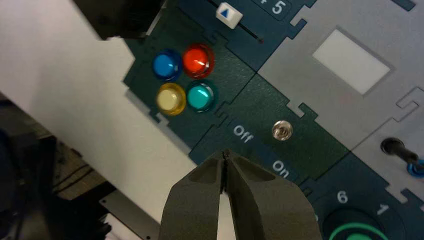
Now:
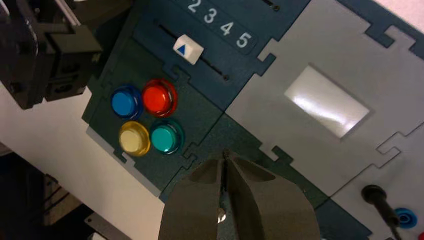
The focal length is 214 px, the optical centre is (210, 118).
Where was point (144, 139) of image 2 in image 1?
[180, 99]
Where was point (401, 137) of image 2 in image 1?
[419, 91]
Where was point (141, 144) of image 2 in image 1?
[177, 103]
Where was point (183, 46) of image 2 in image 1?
[226, 10]
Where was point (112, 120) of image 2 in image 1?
[151, 81]
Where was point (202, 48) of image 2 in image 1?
[241, 14]
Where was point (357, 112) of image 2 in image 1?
[379, 70]
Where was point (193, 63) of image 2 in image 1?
[232, 28]
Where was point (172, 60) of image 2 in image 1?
[212, 26]
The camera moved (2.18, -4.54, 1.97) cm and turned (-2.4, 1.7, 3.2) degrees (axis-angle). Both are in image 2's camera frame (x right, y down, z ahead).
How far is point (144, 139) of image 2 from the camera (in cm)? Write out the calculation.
Same point in image 1: (180, 99)
Lens distortion: small
Corrected for the turn = (180, 99) rotated by (2.4, -1.7, -3.2) degrees = (172, 92)
Shift in y = 92 - 139 = -47 px
Pixels from centre = 92 - 118 = -26 px
Depth = (focal length * move down - pixels from centre * move ahead) / shift = (214 * (-4.54) - (-26) * 1.97) / (-47) = (-971.56 - (-51.22)) / (-47) = -920.34 / (-47) = 19.6 cm
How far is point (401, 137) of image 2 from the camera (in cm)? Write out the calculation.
Same point in image 1: (419, 91)
Lens distortion: small
Corrected for the turn = (419, 91) rotated by (2.4, -1.7, -3.2) degrees = (406, 71)
Shift in y = 71 - 137 = -66 px
Pixels from centre = 71 - 118 = -47 px
Depth = (focal length * move down - pixels from centre * move ahead) / shift = (214 * (-4.54) - (-47) * 1.97) / (-66) = (-971.56 - (-92.59)) / (-66) = -878.97 / (-66) = 13.3 cm
